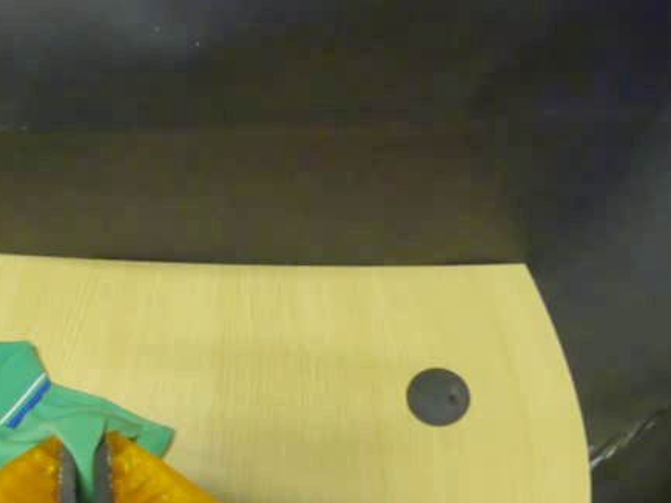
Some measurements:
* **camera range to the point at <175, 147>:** 11.8 inches
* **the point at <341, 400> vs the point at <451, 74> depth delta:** 2.7 inches
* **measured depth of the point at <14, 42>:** 8.4 inches
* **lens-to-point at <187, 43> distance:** 9.4 inches
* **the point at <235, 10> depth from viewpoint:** 9.0 inches
